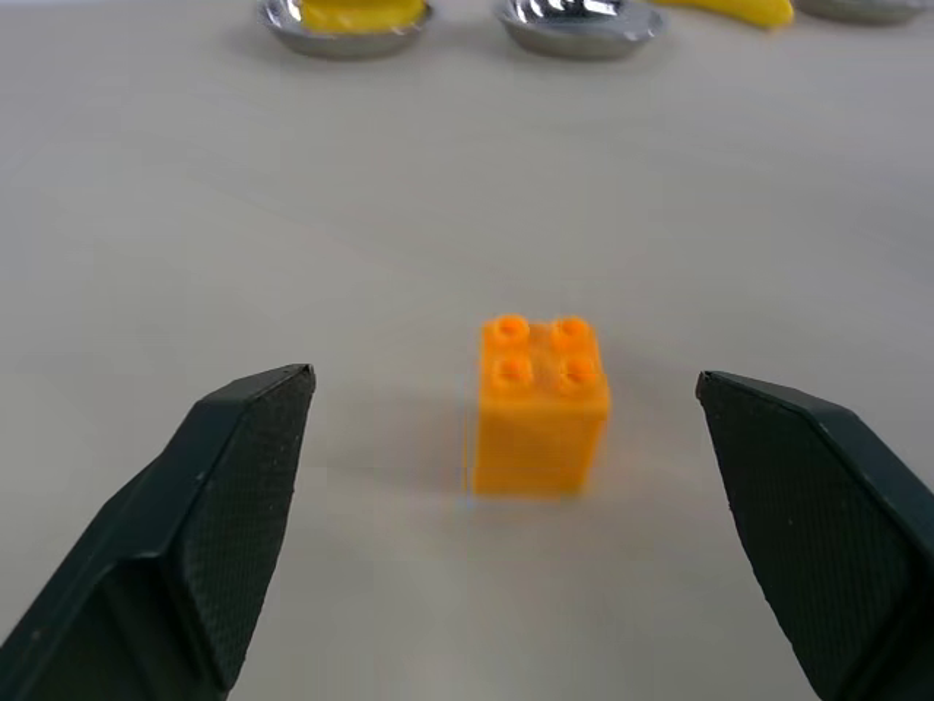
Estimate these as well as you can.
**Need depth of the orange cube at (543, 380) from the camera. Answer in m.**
roughly 0.147 meters

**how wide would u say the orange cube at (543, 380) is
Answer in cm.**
roughly 3.1 centimeters

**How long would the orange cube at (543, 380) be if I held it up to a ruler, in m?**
roughly 0.048 meters

